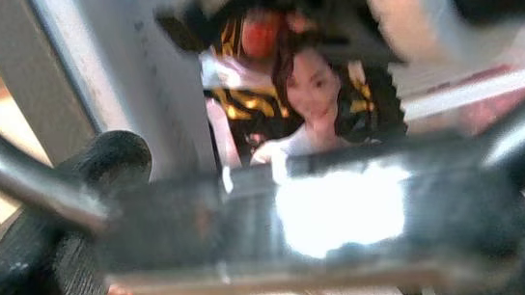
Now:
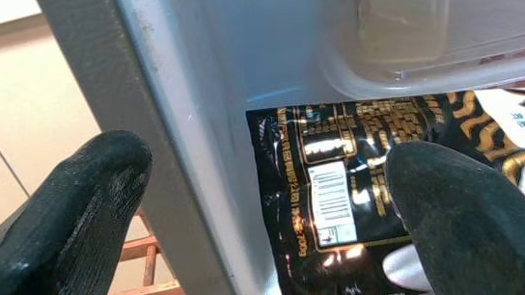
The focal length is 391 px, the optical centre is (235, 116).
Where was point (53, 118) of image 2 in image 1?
hidden
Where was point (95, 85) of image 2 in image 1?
[52, 141]
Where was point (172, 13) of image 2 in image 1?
[118, 76]
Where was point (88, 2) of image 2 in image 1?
[42, 74]
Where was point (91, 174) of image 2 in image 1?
on the gripper
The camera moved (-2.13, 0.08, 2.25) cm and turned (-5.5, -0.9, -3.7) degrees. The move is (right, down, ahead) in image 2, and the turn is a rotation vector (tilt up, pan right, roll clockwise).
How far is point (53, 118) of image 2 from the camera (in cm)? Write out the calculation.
Match in image 1: hidden, so can't triangulate
Depth by eye ≈ 62.8 cm
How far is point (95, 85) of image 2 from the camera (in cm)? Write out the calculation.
Match in image 1: (52, 141)
Lens distortion: small
Corrected for the turn = (52, 141) rotated by (5.5, 0.9, 3.7) degrees = (59, 92)
Disparity in x = 59 - 95 = -36 px
Pixels from centre = 59 - 235 = -176 px
Depth = (focal length * move right - pixels from centre * move ahead) / disparity = (391 * (-2.13) - (-176) * 2.25) / (-36) = (-832.83 - (-396)) / (-36) = -436.83 / (-36) = 12.1 cm
